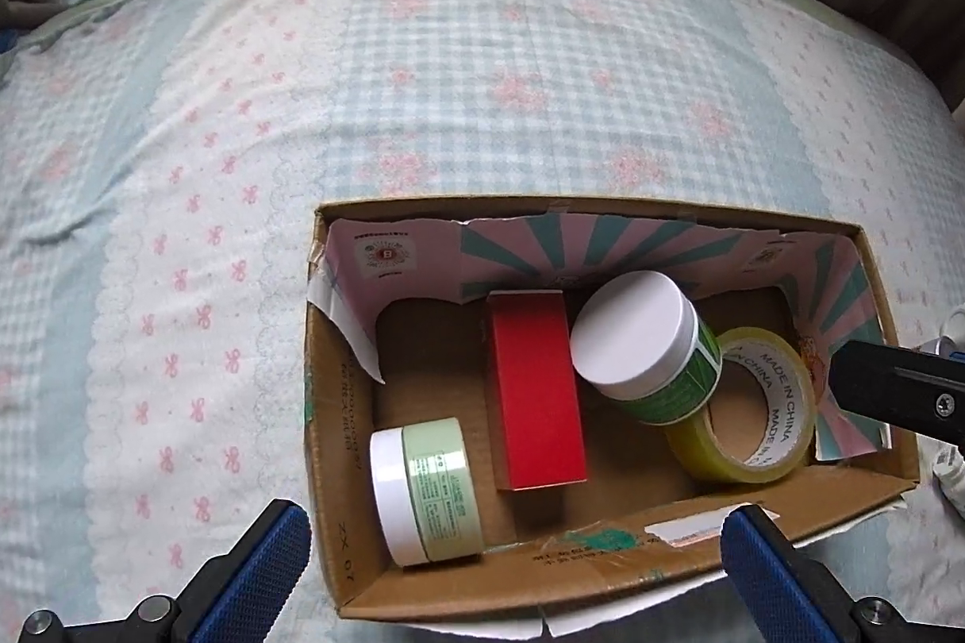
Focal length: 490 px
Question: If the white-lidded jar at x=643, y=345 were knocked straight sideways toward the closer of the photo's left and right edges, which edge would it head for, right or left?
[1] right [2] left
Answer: 1

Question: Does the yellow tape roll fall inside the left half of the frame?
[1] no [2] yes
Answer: 1

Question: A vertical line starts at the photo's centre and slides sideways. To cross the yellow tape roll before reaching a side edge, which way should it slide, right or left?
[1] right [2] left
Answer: 1

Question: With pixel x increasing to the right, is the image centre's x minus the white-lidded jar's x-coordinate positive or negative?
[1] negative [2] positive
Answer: 1

